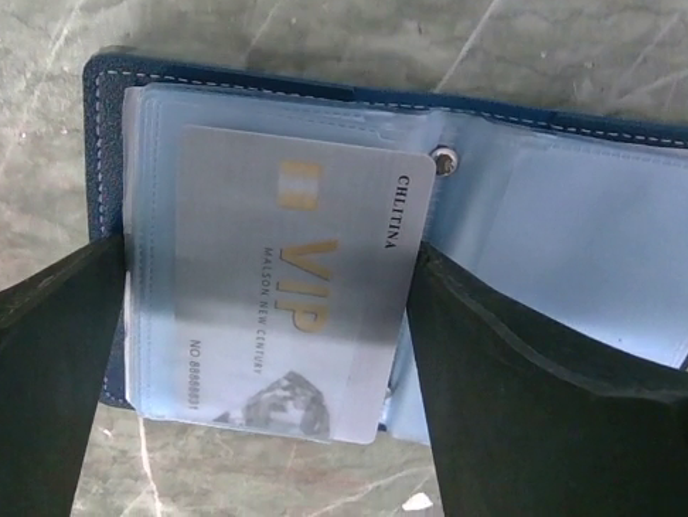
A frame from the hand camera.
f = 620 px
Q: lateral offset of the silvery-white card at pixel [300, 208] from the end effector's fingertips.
0.9 cm right
